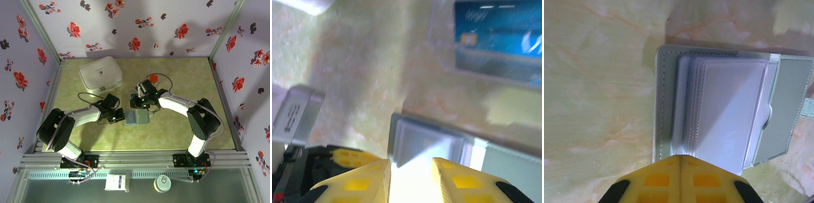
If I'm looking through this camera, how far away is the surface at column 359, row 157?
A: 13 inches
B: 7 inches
B
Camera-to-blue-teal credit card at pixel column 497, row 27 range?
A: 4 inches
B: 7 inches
A
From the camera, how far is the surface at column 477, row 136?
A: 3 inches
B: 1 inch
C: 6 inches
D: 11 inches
C
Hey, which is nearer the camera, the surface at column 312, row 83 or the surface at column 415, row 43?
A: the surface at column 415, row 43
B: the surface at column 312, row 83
A
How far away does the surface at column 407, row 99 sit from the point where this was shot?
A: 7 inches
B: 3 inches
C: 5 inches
A
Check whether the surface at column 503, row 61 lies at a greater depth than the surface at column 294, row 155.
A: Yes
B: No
B
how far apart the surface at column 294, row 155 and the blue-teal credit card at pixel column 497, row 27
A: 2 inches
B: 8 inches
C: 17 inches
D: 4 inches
B
